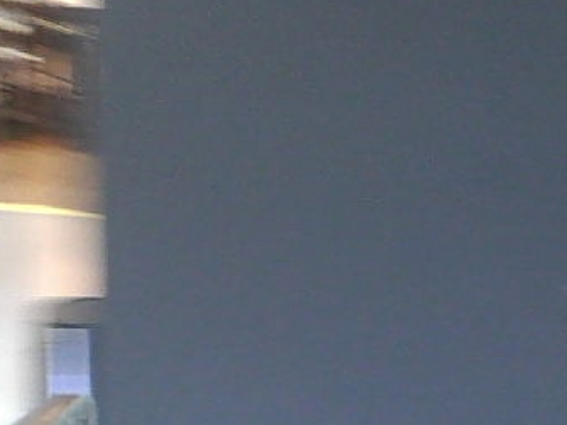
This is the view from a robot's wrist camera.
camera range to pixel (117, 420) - 36.3 cm
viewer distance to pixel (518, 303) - 32.3 cm
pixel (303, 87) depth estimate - 30.9 cm
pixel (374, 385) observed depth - 34.4 cm
